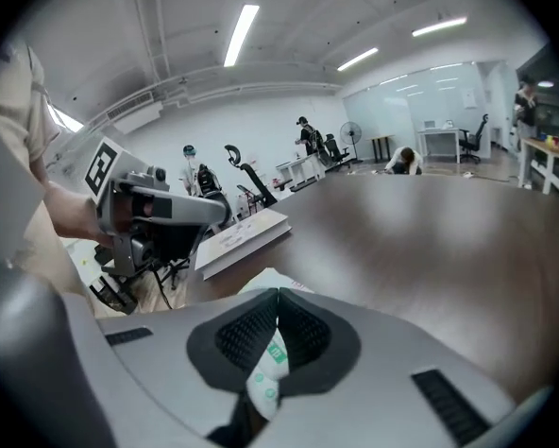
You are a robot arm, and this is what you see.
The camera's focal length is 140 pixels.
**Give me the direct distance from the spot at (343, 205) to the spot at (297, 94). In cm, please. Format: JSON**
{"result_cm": 478}

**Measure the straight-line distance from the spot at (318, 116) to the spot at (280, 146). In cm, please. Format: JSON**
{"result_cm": 181}

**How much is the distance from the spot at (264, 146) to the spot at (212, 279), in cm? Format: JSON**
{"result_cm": 363}

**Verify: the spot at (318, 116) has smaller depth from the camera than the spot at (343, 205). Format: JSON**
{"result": false}

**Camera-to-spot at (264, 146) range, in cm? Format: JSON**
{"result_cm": 329}

